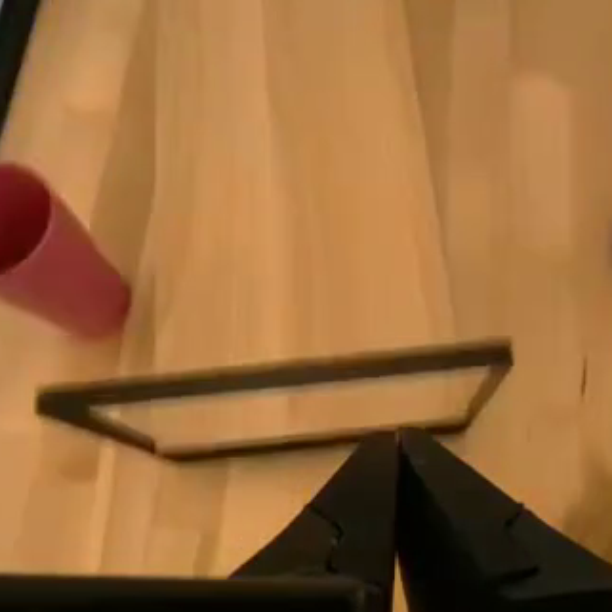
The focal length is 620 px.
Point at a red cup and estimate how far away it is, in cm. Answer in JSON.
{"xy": [10, 241], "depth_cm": 40.0}
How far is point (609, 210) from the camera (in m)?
0.461
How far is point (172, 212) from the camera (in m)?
0.439
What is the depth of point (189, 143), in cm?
45.5
